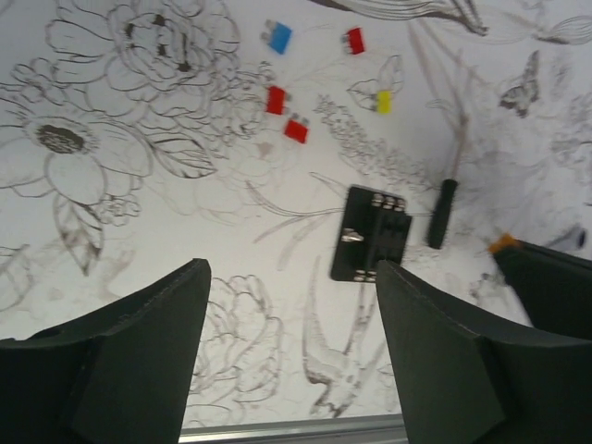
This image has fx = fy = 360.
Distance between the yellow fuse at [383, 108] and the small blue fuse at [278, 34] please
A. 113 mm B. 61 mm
A. 113 mm
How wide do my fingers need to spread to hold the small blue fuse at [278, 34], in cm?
1.8 cm
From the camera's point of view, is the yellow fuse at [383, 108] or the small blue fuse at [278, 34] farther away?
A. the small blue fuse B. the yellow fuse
B. the yellow fuse
